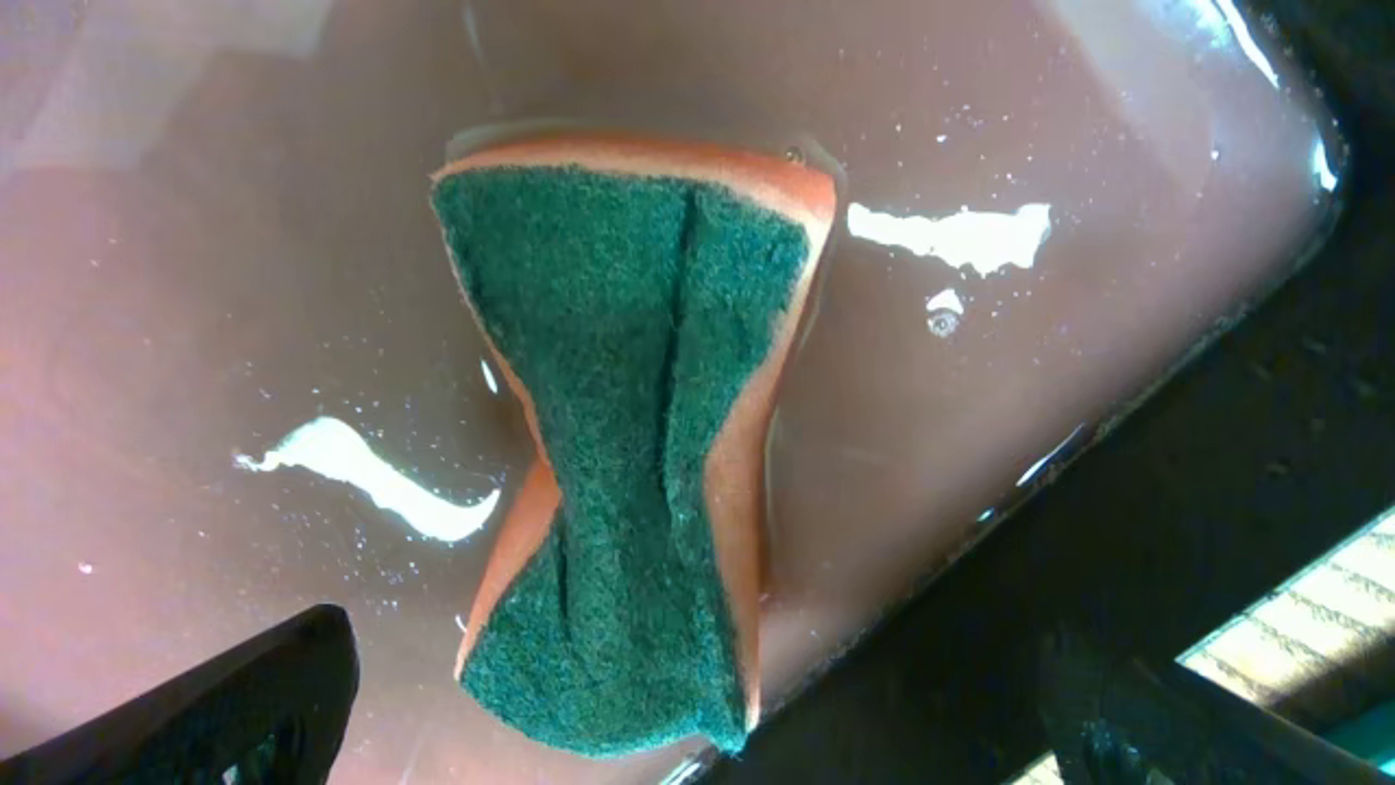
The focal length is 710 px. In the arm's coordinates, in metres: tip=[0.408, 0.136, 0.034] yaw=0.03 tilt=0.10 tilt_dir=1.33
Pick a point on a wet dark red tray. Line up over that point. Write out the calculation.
Wet dark red tray: at (197, 260)
Spot straight below the gripper: (692, 592)
Gap right in the image ≈ -0.079 m
Gap up in the image ≈ 0.044 m
Image right, in the arm's axes = (cos(yaw), sin(yaw)) = (cos(0.03), sin(0.03)) = (1.000, 0.030)
Image up, in the arm's axes = (-sin(yaw), cos(yaw)) = (-0.030, 1.000)
Move = gap right × image right + gap up × image up = -0.079 × (1.000, 0.030) + 0.044 × (-0.030, 1.000) = (-0.080, 0.042) m
Goal = tip + move = (0.408, 0.136) + (-0.080, 0.042) = (0.328, 0.178) m
Distance to move = √((-0.080)² + 0.042²) = 0.090 m
Lined up already (within 0.02 m)? 0.090 ≥ 0.02, so no
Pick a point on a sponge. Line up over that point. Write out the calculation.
Sponge: at (633, 445)
Spot straight below the gripper: (692, 592)
Gap right in the image ≈ -0.008 m
Gap up in the image ≈ 0.024 m
Image right, in the arm's axes = (cos(yaw), sin(yaw)) = (cos(0.03), sin(0.03)) = (1.000, 0.030)
Image up, in the arm's axes = (-sin(yaw), cos(yaw)) = (-0.030, 1.000)
Move = gap right × image right + gap up × image up = -0.008 × (1.000, 0.030) + 0.024 × (-0.030, 1.000) = (-0.009, 0.024) m
Goal = tip + move = (0.408, 0.136) + (-0.009, 0.024) = (0.399, 0.160) m
Distance to move = √((-0.009)² + 0.024²) = 0.026 m
Lined up already (within 0.02 m)? 0.026 ≥ 0.02, so no
